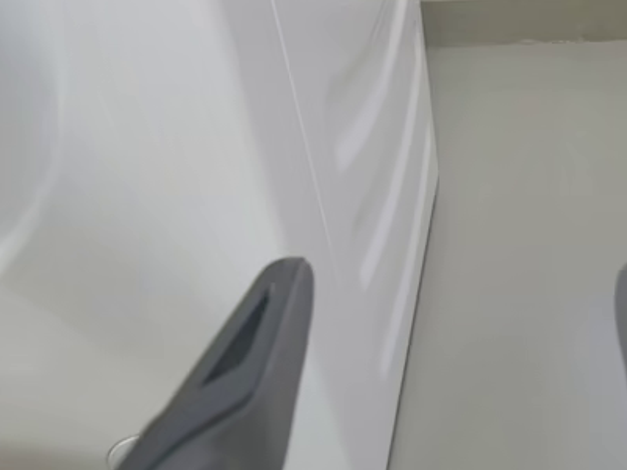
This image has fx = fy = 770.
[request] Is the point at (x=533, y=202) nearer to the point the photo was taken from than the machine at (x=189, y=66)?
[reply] no
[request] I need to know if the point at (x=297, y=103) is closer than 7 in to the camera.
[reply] no
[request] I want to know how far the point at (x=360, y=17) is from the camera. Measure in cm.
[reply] 47.0
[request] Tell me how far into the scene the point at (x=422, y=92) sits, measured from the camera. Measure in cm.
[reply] 71.3
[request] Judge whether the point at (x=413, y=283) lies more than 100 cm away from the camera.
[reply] no
